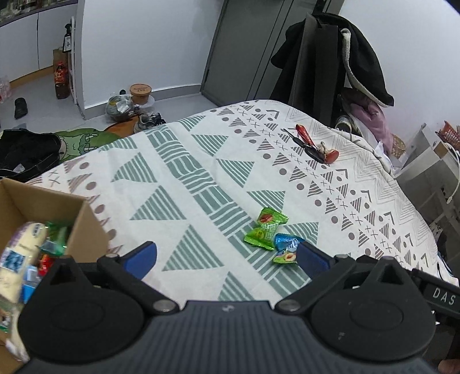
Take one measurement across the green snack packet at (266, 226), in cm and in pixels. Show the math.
Real span ≈ 5.8 cm
Opposite edges: (258, 246), (274, 210)
Span in the image = √((274 − 258)² + (246 − 210)²) = 39 px
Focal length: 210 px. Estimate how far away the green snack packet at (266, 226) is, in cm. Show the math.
Distance from the camera = focal length × real span ÷ span in the image = 210 × 5.8 ÷ 39 = 31.2 cm
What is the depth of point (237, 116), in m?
0.505
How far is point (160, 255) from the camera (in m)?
0.248
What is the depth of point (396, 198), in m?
0.461
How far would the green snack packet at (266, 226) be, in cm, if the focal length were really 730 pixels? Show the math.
Distance from the camera = focal length × real span ÷ span in the image = 730 × 5.8 ÷ 39 = 108.6 cm
